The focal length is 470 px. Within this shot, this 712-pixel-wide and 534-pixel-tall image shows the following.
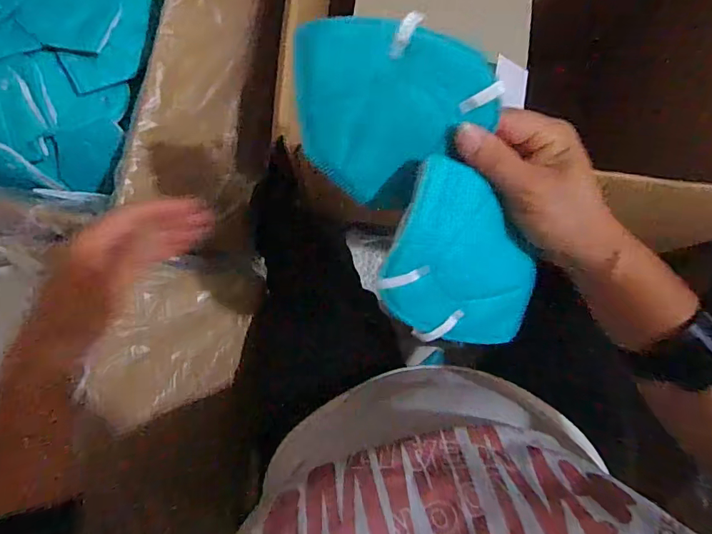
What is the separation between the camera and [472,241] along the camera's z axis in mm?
289

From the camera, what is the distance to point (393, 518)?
27.0 cm

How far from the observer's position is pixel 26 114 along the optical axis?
1.702ft

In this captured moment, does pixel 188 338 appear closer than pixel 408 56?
No

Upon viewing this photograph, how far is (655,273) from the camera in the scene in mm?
283

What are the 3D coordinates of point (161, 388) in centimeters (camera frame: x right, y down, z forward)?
(-22.1, 13.8, 53.7)

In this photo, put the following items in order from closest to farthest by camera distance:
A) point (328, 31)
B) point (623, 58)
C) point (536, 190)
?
point (328, 31), point (536, 190), point (623, 58)

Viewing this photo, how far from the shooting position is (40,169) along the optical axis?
535 millimetres

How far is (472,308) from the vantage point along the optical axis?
310 millimetres

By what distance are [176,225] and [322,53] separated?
0.626 feet

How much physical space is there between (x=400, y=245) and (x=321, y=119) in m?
0.086

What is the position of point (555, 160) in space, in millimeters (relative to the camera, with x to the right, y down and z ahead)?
(116, -62, 273)

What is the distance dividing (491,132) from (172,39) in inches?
15.91

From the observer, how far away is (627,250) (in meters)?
0.283

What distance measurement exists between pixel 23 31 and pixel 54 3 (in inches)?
1.90

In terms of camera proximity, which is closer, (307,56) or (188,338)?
(307,56)

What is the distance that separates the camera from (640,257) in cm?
28.4

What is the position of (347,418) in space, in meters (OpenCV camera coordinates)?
(-0.008, 0.140, 0.436)

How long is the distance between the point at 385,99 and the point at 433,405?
0.882 ft

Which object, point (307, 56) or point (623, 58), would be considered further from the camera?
point (623, 58)

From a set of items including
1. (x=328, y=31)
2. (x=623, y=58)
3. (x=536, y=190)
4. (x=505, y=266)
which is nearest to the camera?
(x=328, y=31)

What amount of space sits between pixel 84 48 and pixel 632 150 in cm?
75.0

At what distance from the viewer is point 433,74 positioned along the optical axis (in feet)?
0.837
